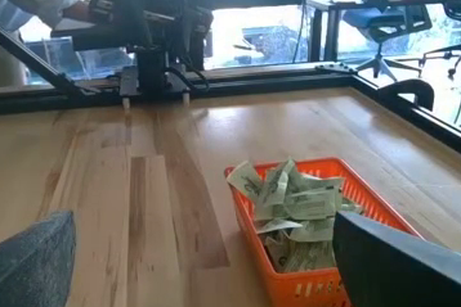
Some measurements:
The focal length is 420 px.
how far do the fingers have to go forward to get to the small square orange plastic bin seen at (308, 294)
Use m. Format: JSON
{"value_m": 0.132}
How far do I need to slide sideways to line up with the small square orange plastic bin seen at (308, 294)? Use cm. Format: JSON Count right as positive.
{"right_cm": 8.2}
